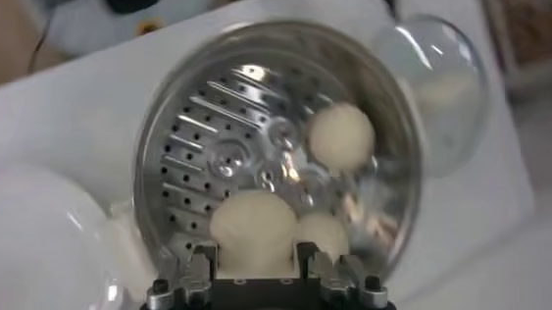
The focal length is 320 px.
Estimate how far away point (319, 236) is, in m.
0.35
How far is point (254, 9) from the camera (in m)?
0.51
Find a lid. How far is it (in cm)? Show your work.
Position in the image: (426, 52)
Edge pixels: (411, 20), (470, 155)
Size in the image = sqrt((470 - 411)^2 + (155 - 20)^2) = 147 px
Real size: about 28.5 cm
Distance from the camera = focal length * real size / size in the image = 320 * 28.5 / 147 = 62.0 cm
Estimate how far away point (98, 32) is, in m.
0.90
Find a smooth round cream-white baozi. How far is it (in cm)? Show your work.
Position in the image: (341, 135)
Edge pixels: (341, 103), (341, 170)
Size in the image = 170 - 103 = 67 px
Real size: about 7.6 cm
Distance from the camera = focal length * real size / size in the image = 320 * 7.6 / 67 = 36.3 cm
